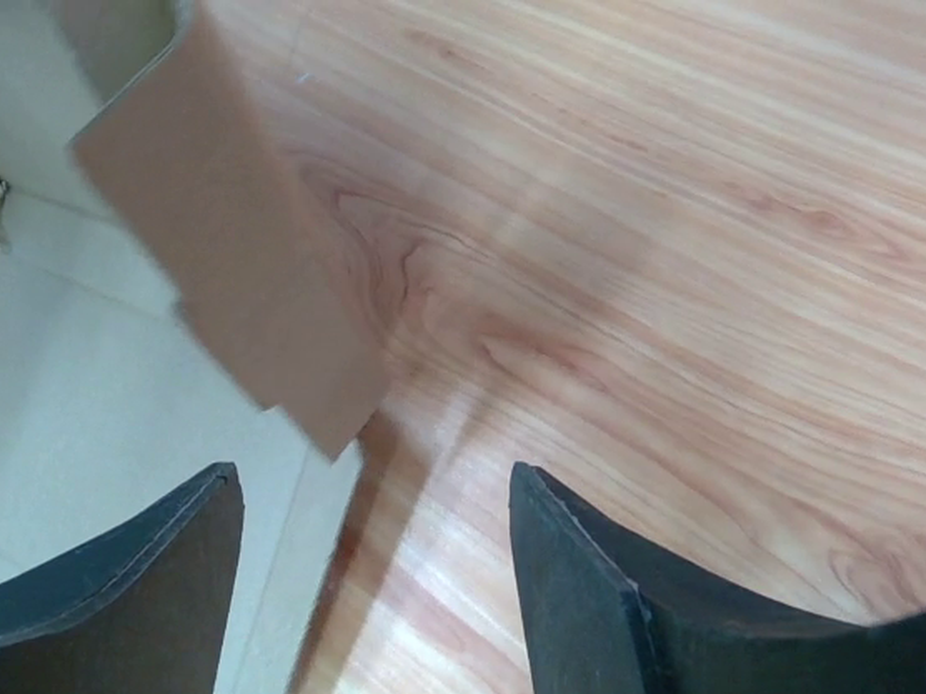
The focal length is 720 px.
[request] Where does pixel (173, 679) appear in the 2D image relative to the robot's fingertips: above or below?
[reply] below
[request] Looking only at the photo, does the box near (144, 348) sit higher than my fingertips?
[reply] yes
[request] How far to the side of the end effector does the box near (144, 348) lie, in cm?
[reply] left: 8.8
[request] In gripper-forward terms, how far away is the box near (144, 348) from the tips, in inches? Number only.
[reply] 4.6
